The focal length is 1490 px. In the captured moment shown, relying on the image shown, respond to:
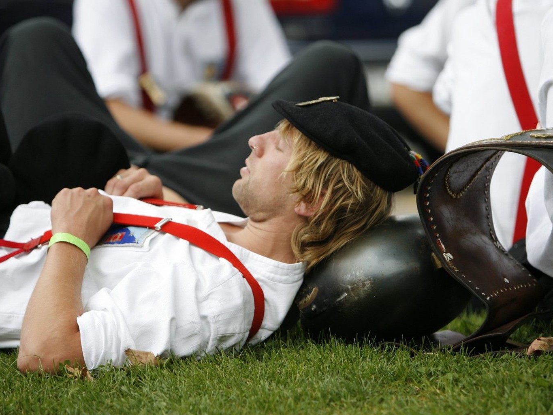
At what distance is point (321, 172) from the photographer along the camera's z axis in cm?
527

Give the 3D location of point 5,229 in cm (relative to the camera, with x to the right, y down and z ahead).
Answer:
(-102, 8, 565)

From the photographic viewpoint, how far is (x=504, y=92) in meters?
6.66

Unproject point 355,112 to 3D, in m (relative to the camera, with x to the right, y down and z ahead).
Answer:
(0.28, -0.33, 5.22)

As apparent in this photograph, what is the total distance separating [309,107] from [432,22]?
4.87 m

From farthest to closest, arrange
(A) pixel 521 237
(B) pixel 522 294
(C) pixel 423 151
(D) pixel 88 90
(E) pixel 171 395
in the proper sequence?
1. (C) pixel 423 151
2. (D) pixel 88 90
3. (A) pixel 521 237
4. (B) pixel 522 294
5. (E) pixel 171 395

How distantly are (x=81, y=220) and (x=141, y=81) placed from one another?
5653 mm

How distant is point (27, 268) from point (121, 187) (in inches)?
30.9

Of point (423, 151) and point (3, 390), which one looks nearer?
point (3, 390)

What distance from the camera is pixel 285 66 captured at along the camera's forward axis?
7461 mm

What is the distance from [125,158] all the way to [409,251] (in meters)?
1.68

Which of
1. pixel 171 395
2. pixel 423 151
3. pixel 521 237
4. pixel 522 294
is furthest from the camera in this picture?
pixel 423 151

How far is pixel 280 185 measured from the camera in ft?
17.7

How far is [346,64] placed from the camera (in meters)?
7.30

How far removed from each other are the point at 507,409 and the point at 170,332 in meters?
1.28

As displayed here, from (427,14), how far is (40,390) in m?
9.02

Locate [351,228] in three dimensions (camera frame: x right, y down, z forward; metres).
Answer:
(0.27, 0.08, 5.41)

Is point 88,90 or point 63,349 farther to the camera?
point 88,90

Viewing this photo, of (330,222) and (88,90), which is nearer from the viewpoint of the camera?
(330,222)

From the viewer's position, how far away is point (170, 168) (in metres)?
7.34

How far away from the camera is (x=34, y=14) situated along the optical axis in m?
12.0

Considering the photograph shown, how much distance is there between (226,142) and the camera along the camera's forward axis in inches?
285

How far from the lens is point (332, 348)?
5.00 m
